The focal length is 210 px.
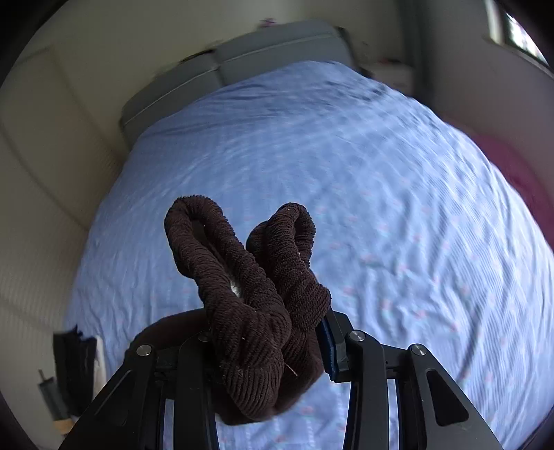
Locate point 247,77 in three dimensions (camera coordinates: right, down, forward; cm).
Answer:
(-21.8, -106.6, 112.7)

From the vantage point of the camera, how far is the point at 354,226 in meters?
0.390

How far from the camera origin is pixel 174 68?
111.9 cm

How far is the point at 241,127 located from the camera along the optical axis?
2.560 feet

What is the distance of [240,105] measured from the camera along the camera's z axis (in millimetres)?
922

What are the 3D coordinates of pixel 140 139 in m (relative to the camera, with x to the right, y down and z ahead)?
(-1.001, -0.697, 1.182)

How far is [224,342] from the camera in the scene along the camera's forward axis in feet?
0.221

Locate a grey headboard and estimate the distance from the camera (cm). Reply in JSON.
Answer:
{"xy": [208, 76], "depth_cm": 114.5}

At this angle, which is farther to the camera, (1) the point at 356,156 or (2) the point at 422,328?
(1) the point at 356,156

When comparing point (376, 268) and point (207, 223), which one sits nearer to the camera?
point (207, 223)

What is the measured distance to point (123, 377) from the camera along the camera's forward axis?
0.151 feet

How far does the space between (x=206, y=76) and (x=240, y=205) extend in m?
1.319

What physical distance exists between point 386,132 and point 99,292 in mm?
1056

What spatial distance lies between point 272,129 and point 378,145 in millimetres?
373

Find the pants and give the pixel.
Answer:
(242, 294)

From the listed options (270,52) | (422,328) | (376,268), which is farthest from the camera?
(270,52)

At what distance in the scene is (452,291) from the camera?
0.858ft

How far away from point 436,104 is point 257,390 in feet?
7.000

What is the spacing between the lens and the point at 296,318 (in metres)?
0.088
